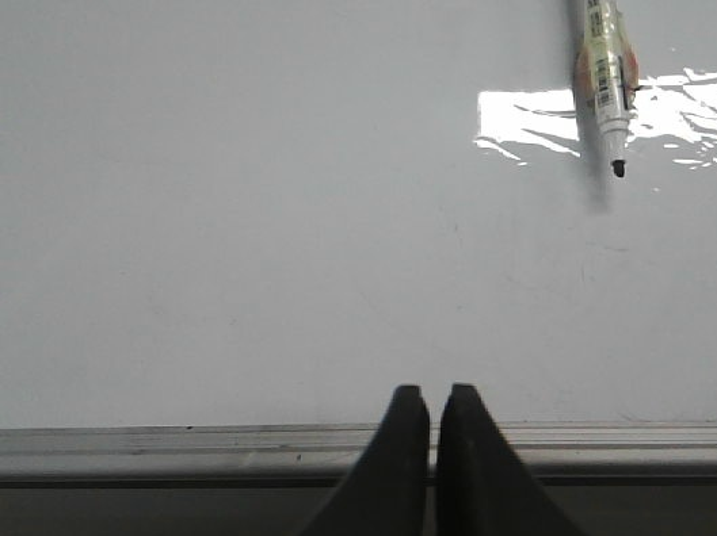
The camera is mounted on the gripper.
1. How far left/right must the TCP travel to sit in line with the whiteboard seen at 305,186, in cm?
left 6.0 cm
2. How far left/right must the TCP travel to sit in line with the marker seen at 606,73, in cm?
right 8.4 cm
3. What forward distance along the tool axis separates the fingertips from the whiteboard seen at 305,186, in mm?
218 mm
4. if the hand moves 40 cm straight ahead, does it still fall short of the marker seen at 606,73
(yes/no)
no
